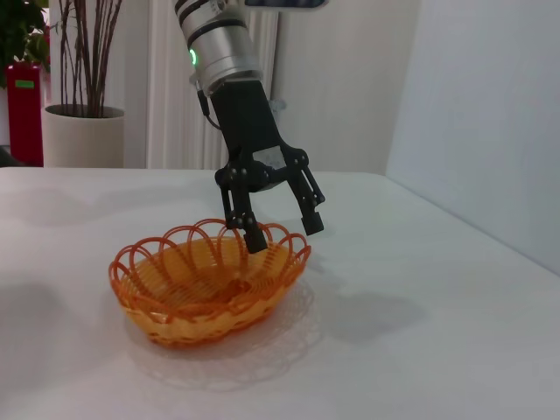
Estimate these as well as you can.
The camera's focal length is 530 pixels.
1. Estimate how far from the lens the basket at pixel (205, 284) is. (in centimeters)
~44 cm
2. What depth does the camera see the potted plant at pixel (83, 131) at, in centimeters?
~202 cm
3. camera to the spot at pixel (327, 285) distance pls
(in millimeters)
~465 mm
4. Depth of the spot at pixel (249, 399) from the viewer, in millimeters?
~311 mm
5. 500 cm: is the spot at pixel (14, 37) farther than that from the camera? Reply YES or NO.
NO
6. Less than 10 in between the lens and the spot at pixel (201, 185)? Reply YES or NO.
NO
